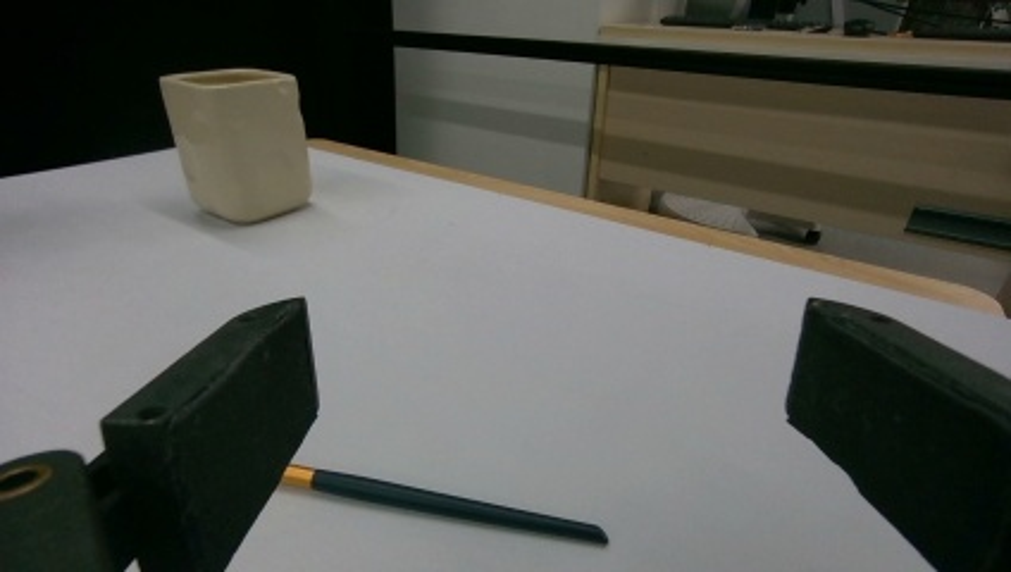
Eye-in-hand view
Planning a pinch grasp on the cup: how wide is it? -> About 9.6 cm
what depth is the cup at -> About 38.5 cm
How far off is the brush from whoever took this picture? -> About 18.5 cm
